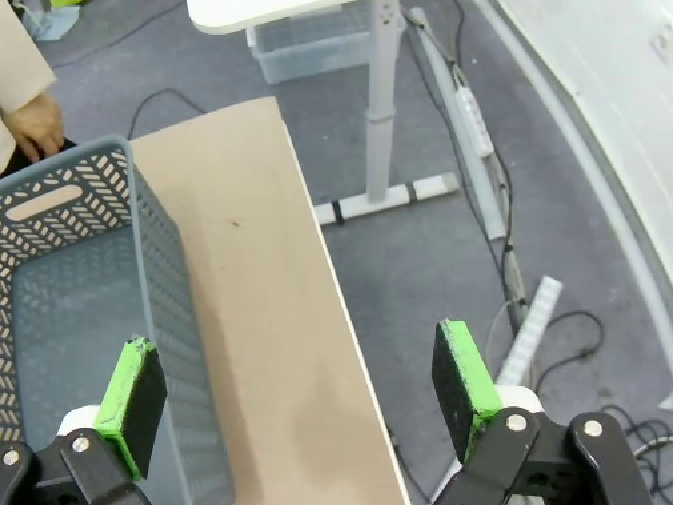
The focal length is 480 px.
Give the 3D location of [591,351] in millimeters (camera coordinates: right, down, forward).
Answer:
(733, 286, 1247)

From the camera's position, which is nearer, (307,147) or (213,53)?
(307,147)

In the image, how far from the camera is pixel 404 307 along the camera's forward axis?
52.56 inches

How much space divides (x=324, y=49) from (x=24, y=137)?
111.3 centimetres

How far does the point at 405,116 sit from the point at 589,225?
69.7cm

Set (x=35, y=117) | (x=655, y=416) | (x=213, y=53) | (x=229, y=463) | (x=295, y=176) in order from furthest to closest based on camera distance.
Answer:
(x=213, y=53), (x=655, y=416), (x=35, y=117), (x=295, y=176), (x=229, y=463)

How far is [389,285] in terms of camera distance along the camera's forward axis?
4.454 ft

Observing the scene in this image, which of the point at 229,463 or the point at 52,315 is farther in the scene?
the point at 52,315

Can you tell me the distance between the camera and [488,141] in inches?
57.41

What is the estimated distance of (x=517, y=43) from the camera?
1.636 meters

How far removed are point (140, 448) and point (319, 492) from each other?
295mm

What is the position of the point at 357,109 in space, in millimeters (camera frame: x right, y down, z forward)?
(75, -478, 1584)

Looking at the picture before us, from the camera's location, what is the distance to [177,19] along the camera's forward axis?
1.814 metres

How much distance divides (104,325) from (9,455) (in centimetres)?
37.2

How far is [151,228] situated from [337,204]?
3.624ft

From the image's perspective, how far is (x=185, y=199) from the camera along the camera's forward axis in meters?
0.462

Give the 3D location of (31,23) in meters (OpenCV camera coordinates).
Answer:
(-1.446, -1.090, 1.803)

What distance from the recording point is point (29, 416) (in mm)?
387

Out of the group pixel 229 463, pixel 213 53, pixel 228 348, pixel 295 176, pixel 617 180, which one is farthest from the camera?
pixel 213 53

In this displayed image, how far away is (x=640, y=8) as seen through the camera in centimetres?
97.0

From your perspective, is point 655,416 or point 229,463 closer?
point 229,463

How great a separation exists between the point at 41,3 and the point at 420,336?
2.381m

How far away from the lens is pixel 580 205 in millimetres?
1408
